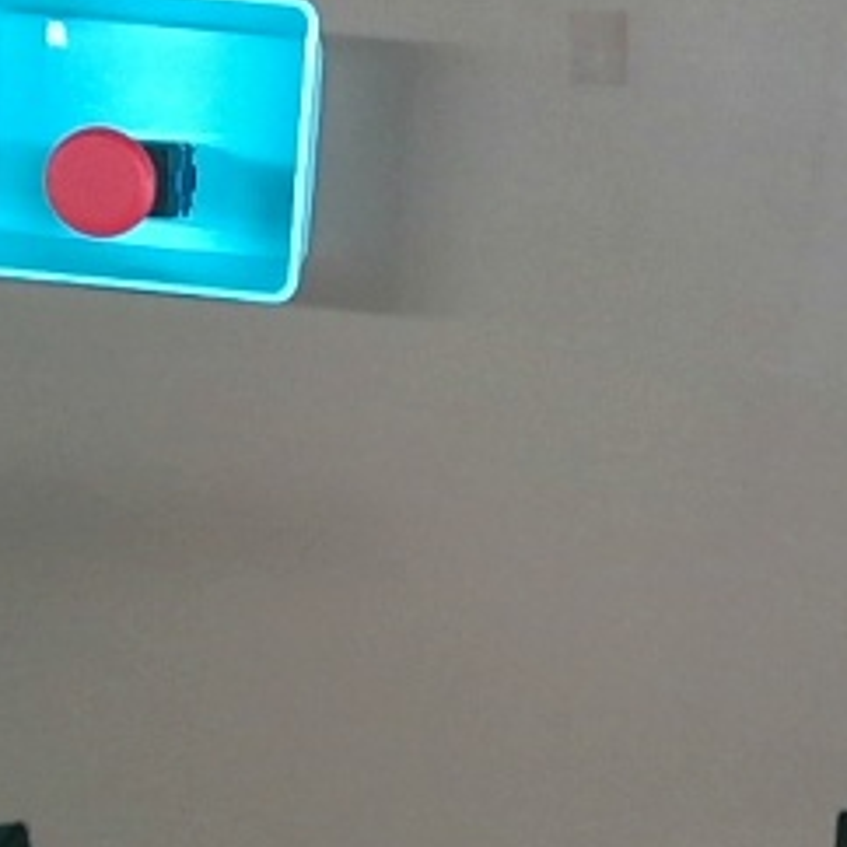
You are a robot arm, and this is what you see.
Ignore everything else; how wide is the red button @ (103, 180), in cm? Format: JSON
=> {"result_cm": 3.8}
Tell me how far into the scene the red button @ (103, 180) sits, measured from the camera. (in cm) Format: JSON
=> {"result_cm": 47.7}
